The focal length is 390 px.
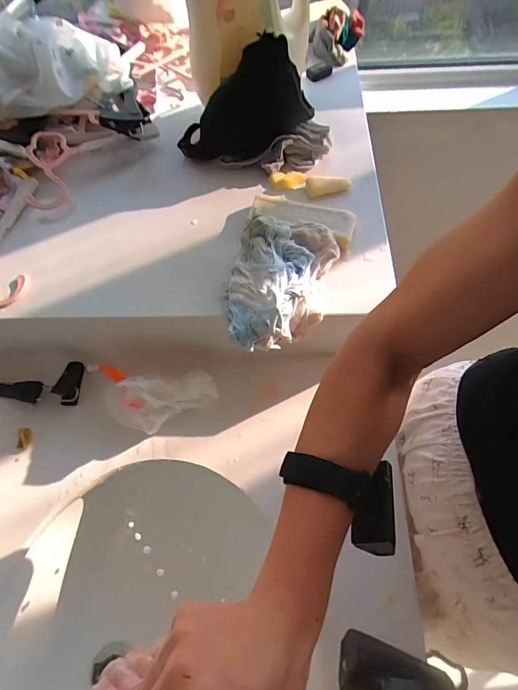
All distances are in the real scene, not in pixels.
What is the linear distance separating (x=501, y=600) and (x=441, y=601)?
7.9cm

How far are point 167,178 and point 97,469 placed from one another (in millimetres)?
413

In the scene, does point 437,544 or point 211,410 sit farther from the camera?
point 211,410

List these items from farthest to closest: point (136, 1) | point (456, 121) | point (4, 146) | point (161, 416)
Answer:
point (456, 121), point (136, 1), point (4, 146), point (161, 416)

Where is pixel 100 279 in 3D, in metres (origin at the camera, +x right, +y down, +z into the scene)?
(-0.191, -0.079, 0.473)

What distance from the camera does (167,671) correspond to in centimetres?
21.6

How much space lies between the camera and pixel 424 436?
41.5cm

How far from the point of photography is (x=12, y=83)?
1.768 feet

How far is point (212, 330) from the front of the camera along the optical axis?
18.32 inches

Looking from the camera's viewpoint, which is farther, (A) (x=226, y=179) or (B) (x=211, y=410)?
(A) (x=226, y=179)

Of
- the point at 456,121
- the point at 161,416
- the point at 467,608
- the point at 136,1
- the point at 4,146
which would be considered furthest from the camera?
the point at 456,121

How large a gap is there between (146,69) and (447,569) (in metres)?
0.792

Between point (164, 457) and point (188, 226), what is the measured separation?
29.0cm

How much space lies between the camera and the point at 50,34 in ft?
1.795

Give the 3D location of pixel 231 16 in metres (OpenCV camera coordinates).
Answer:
(-0.034, -0.411, 0.491)

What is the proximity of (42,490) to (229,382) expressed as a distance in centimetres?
25.2

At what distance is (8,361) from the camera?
53.9 cm

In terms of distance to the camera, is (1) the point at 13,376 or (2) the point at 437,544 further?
(1) the point at 13,376

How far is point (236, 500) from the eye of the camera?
45.5 centimetres

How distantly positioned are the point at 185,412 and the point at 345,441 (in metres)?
0.243

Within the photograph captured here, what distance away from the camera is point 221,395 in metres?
0.494

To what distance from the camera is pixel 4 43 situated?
53.8 centimetres

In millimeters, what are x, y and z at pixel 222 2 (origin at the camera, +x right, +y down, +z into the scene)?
(-43, -405, 463)
